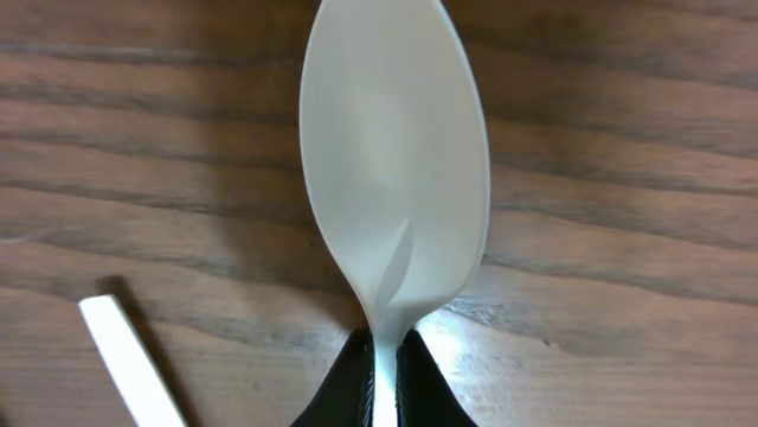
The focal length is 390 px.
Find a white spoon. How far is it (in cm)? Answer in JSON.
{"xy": [393, 134], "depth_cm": 7.3}
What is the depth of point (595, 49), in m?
0.073
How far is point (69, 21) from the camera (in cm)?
7.1
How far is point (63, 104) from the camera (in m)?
0.077
